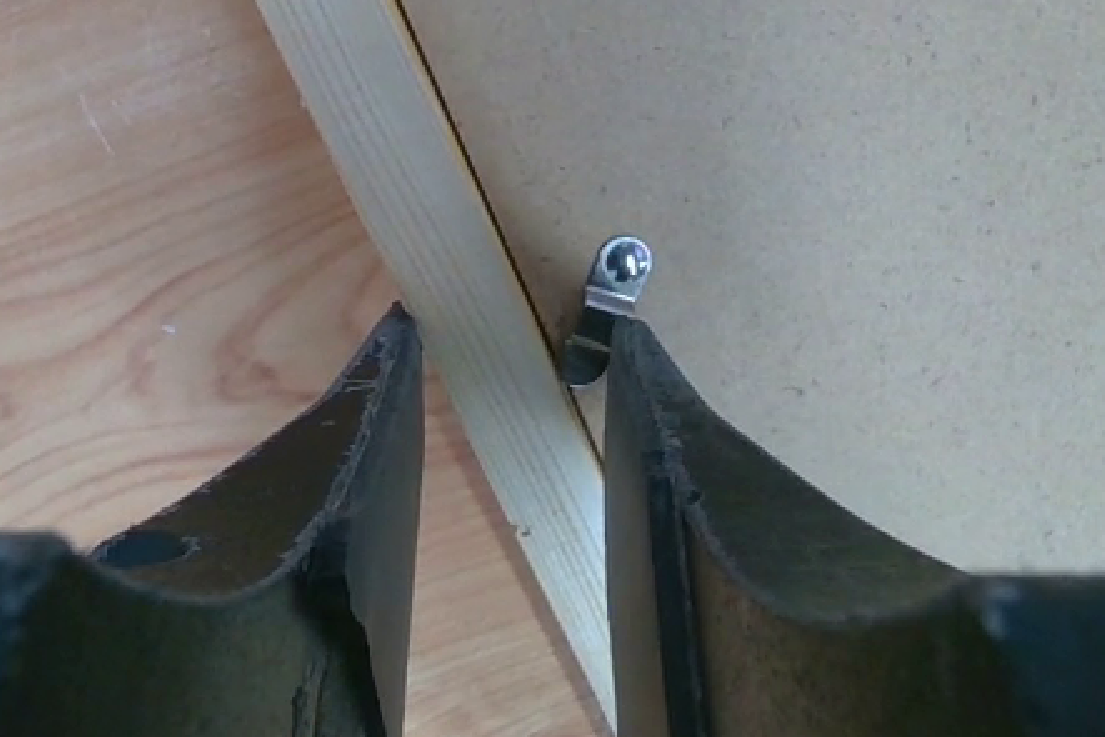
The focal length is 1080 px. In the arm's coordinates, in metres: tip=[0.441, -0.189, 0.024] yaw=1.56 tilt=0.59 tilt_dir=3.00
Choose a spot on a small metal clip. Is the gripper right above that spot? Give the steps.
Small metal clip: at (621, 266)
Going straight down, the gripper lands at: (513, 324)
Error right in the image ≈ 0.017 m
Error up in the image ≈ 0.006 m
Image right, in the arm's axes = (cos(yaw), sin(yaw)) = (cos(1.56), sin(1.56)) = (0.011, 1.000)
Image up, in the arm's axes = (-sin(yaw), cos(yaw)) = (-1.000, 0.011)
Move = error right · image right + error up · image up = 0.017 · (0.011, 1.000) + 0.006 · (-1.000, 0.011) = (-0.006, 0.017) m
Goal = tip + move = (0.441, -0.189) + (-0.006, 0.017) = (0.435, -0.172) m
Distance to move = √((-0.006)² + 0.017²) = 0.018 m
Lined up (within 0.02 m)? 0.018 < 0.02, so yes
